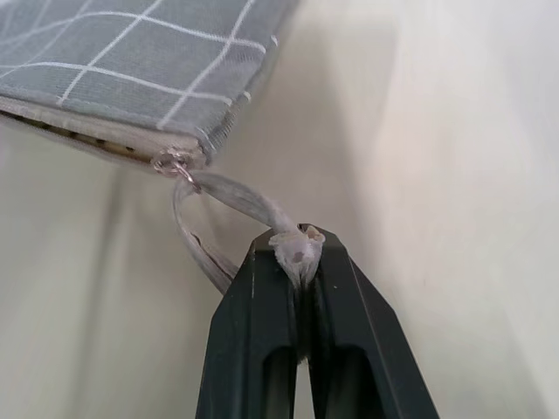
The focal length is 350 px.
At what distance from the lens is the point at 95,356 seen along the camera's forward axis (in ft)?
0.391

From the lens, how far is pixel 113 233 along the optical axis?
5.55 inches

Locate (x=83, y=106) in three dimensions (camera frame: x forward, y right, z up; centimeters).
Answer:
(9.9, -5.6, 3.0)

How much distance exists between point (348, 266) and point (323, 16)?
152 mm

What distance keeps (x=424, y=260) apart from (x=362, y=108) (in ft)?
0.227

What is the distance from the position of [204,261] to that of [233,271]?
0.012 m

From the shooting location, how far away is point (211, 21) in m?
0.119

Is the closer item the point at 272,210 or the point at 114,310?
the point at 272,210

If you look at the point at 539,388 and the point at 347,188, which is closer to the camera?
the point at 539,388

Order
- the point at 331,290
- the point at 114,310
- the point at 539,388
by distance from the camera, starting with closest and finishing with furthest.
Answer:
the point at 331,290 → the point at 539,388 → the point at 114,310

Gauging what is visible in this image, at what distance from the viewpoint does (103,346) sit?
0.392 feet

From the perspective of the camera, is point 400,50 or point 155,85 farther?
point 400,50

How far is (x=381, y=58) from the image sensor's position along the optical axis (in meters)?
0.155

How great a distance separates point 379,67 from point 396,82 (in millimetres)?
12

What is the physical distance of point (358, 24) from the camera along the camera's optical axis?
0.167 meters

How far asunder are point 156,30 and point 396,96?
0.315ft

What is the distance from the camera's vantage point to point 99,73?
10.5cm

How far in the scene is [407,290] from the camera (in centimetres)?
10.7

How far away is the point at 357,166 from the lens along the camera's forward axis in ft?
0.432

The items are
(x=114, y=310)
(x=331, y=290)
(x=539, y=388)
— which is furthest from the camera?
(x=114, y=310)

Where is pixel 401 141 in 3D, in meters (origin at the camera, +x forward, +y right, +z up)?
(0.132, 0.048, 0.026)

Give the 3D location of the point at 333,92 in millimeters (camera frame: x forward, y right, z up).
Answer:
(149, 25, 51)
